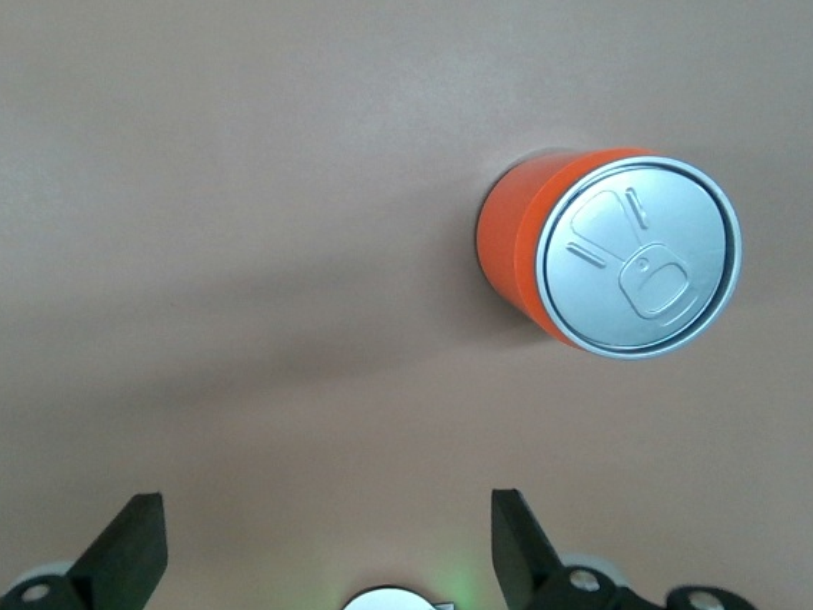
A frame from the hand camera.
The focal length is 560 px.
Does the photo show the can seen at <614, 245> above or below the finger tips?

above

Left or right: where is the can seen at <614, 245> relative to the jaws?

right

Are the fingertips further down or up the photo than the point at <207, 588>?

up

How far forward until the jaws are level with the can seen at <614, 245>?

10.9 inches

